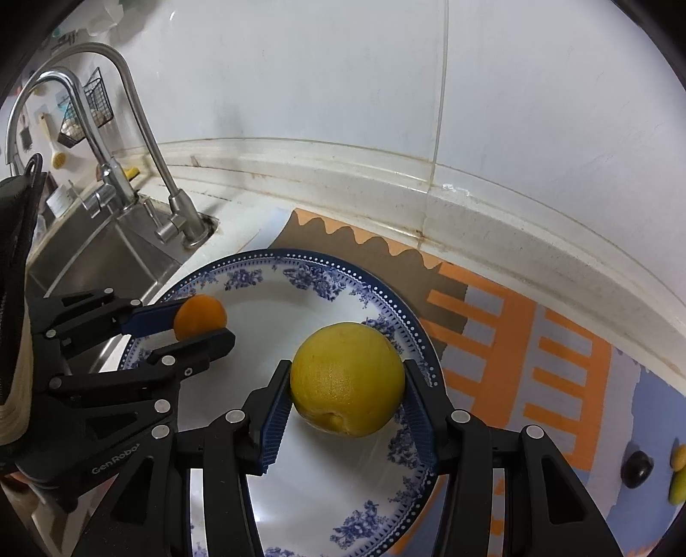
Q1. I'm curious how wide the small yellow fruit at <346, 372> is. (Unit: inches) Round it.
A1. 2

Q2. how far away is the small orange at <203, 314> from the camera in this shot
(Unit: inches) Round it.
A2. 6

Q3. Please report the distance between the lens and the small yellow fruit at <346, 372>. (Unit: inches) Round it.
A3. 4

